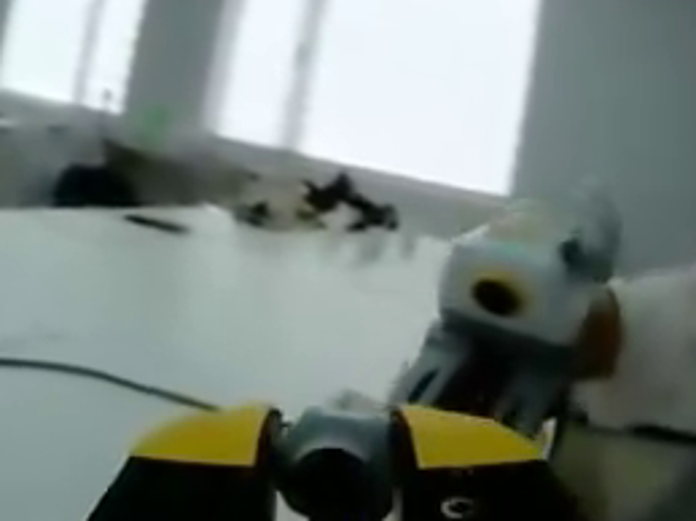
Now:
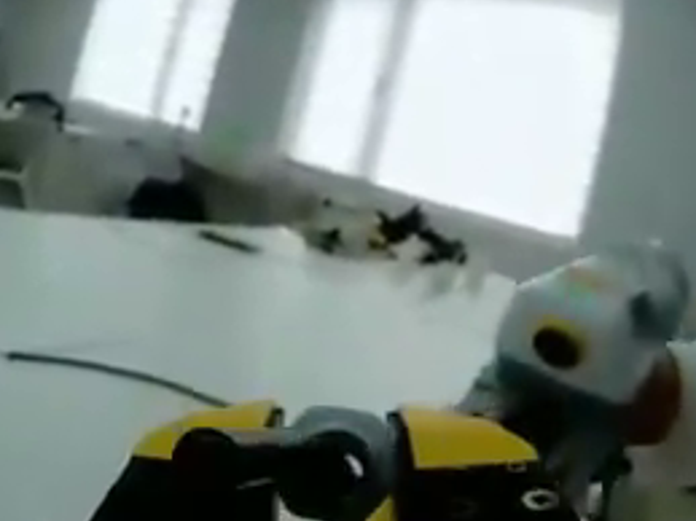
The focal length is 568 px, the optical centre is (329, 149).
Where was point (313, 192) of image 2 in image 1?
[238, 166]
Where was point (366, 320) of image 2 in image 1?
[298, 292]
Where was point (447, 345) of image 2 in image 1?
[384, 310]
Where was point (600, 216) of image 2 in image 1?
[529, 168]
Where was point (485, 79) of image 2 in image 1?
[405, 42]
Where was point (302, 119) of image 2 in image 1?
[224, 94]
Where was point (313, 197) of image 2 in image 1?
[239, 171]
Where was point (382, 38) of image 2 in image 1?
[301, 8]
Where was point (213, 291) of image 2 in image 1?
[141, 275]
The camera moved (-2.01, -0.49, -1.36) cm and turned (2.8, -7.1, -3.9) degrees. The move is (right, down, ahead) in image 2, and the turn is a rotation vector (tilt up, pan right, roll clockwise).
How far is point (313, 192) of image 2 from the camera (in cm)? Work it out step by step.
In image 1: (238, 166)
Lens distortion: small
Without the rotation = (238, 166) rotated by (-2.8, 7.1, 3.9) degrees = (307, 190)
Shift in x = 307 - 313 = -6 px, too small to triangulate
Depth ~ 290.0 cm
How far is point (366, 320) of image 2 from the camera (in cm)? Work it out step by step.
In image 1: (298, 292)
Lens distortion: small
Without the rotation = (298, 292) rotated by (-2.8, 7.1, 3.9) degrees = (358, 322)
Shift in x = 358 - 366 = -8 px, too small to triangulate
Depth ~ 107.5 cm
